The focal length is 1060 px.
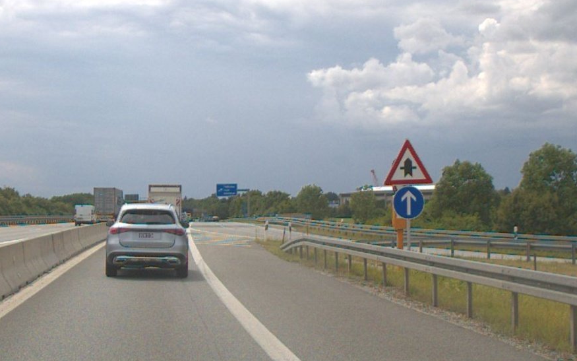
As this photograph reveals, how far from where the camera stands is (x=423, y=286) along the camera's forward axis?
21.6 metres

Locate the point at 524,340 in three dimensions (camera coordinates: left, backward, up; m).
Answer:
(-2.90, -13.53, -1.89)

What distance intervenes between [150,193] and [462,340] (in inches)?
2294

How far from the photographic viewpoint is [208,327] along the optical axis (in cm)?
1402

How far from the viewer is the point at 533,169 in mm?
57600

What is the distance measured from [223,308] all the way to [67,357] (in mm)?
5959

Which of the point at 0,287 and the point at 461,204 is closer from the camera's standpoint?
the point at 0,287

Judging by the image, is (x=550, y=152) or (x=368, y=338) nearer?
(x=368, y=338)

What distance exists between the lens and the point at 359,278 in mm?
24409

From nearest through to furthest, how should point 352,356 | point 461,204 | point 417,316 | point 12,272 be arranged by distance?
1. point 352,356
2. point 417,316
3. point 12,272
4. point 461,204

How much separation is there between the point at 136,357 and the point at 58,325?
3.19 meters

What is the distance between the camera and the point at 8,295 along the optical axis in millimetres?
17860

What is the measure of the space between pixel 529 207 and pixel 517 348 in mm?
44531

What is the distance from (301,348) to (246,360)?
1.09 meters

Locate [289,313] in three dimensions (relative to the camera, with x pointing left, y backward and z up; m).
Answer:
(-0.01, -15.91, -1.88)

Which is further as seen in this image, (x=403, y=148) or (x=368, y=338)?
(x=403, y=148)

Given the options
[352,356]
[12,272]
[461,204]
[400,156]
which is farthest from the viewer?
[461,204]

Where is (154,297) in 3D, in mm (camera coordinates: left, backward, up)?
(2270, -17991, -1911)

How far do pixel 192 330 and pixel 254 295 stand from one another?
5757 mm

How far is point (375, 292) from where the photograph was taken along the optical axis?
20121 millimetres

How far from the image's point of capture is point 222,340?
41.0 ft

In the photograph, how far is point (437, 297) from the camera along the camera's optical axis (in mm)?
18546

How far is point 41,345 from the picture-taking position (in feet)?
38.2
